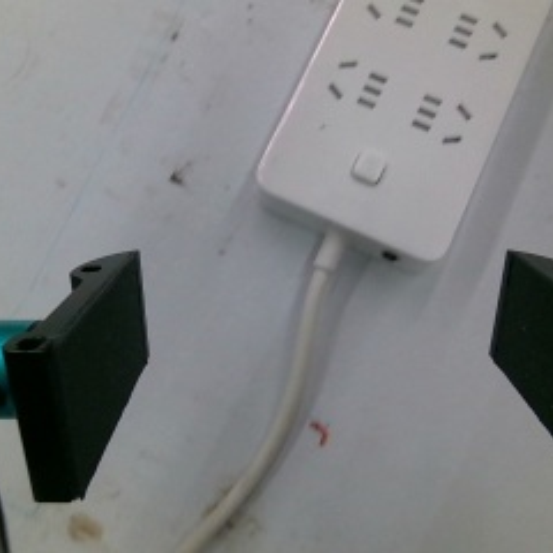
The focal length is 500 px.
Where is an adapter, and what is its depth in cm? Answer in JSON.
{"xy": [379, 146], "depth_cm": 21.1}
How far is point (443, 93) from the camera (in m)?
0.213
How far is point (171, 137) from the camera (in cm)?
24.6
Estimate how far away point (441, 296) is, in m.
0.229
